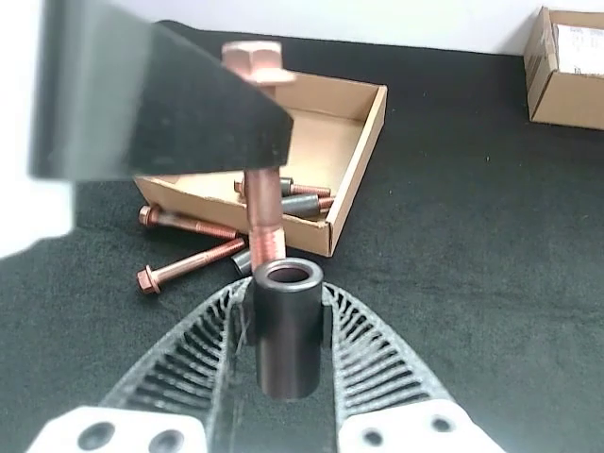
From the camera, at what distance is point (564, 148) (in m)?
0.383

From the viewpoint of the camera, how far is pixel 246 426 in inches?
10.13

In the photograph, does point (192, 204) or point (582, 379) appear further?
point (192, 204)

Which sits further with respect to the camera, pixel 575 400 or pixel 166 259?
pixel 166 259

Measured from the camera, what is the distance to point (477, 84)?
17.98 inches

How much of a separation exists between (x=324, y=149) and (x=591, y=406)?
277mm

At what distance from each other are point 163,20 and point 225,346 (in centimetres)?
59.9

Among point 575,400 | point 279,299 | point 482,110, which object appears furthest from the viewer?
point 482,110

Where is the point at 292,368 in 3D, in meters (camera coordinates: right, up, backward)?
(-0.002, -0.043, -0.125)

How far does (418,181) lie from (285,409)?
21.7cm

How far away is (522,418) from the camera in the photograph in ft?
0.807

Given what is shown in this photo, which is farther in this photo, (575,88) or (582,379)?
(575,88)

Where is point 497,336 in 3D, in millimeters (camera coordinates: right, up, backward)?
(129, -75, -278)

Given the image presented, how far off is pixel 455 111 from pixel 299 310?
37.4cm

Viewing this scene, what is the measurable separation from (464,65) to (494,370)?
0.348 m

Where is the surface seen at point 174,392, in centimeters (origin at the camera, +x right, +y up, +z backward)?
(-2.5, -3.5, -8.8)

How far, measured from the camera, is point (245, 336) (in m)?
0.122

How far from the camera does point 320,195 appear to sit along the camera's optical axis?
35.6 cm

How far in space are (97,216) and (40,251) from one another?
2.06 inches

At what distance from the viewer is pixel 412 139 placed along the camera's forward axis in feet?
1.342

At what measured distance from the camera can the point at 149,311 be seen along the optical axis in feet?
1.022

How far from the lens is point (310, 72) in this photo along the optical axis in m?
0.497

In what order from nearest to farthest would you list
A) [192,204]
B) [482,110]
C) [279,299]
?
[279,299], [192,204], [482,110]
